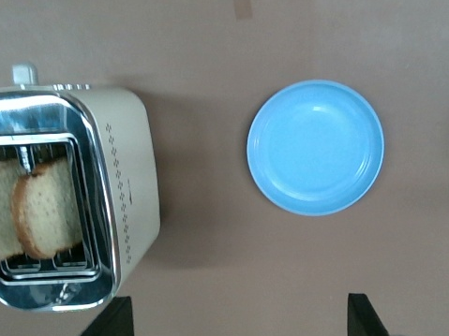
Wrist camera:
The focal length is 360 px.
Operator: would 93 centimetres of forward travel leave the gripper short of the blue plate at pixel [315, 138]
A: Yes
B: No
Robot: B: No
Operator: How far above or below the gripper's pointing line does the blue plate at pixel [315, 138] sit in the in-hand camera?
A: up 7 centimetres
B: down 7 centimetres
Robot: A: up 7 centimetres
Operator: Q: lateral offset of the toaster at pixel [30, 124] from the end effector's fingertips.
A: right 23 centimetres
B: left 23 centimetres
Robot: B: left 23 centimetres
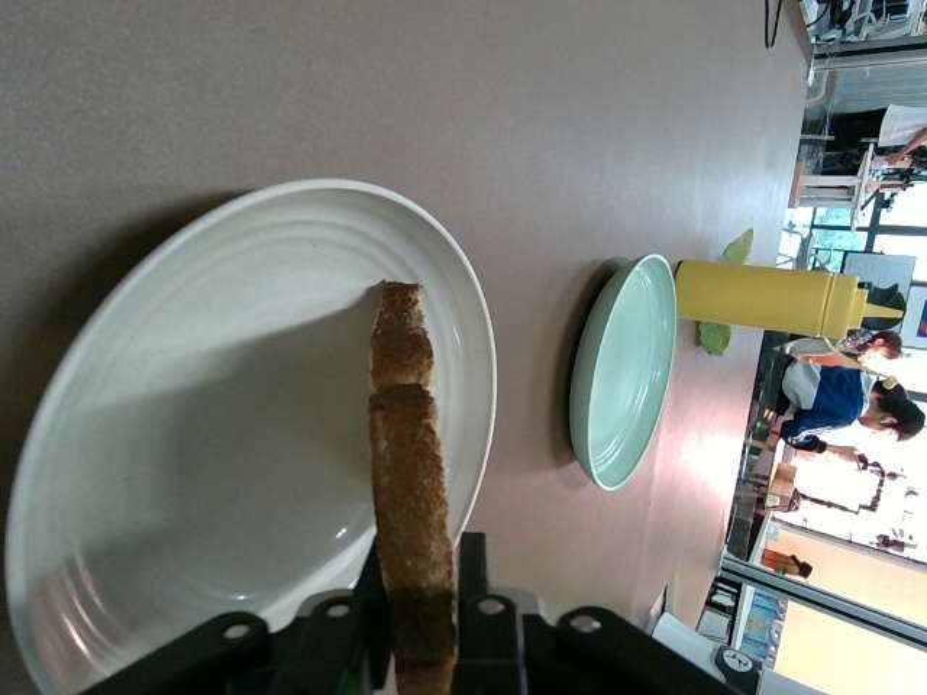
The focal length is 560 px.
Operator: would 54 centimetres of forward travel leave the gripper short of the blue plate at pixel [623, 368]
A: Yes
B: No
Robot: B: No
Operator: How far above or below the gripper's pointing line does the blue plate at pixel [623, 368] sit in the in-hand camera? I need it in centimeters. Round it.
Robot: up 2 centimetres
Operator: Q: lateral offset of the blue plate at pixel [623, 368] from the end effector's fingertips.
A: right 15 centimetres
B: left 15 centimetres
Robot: A: right 15 centimetres
